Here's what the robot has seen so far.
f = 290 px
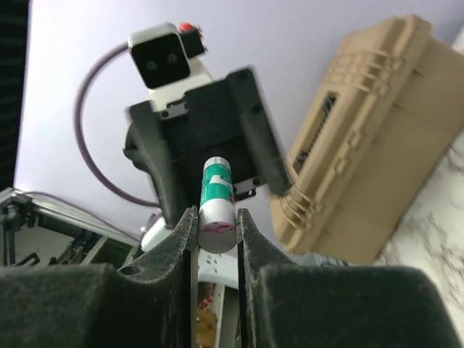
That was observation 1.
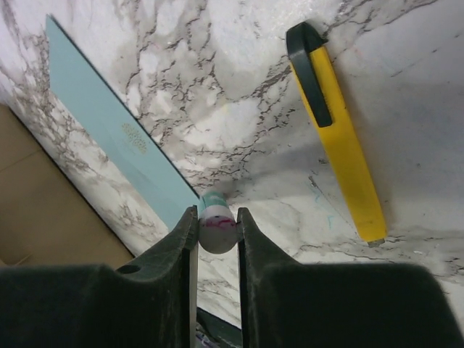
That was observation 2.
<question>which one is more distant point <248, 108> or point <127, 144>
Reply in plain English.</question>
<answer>My answer is point <127, 144>.</answer>
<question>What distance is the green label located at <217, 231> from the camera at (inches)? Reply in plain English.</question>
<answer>Looks like 5.4 inches.</answer>
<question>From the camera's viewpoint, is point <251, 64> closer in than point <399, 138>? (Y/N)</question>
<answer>N.</answer>
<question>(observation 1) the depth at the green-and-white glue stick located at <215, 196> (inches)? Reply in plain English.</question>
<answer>Estimated at 6.0 inches.</answer>
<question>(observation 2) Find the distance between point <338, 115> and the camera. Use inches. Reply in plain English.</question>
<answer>Somewhere near 4.4 inches.</answer>
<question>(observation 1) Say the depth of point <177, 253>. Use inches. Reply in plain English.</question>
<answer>The camera is 3.4 inches from point <177, 253>.</answer>
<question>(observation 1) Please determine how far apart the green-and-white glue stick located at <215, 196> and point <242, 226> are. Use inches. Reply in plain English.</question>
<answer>It comes to 1.7 inches.</answer>
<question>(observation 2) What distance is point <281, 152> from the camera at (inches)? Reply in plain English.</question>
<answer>Roughly 6.0 inches.</answer>
